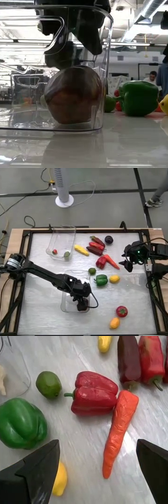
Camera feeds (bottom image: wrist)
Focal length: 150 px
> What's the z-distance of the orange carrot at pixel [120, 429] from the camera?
Around 0.238 m.
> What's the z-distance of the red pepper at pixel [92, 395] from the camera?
Around 0.233 m.
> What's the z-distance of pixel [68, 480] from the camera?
Around 0.258 m.
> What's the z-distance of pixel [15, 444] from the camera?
Around 0.231 m.
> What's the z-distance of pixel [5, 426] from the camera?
Around 0.231 m.
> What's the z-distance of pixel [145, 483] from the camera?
Around 0.239 m.
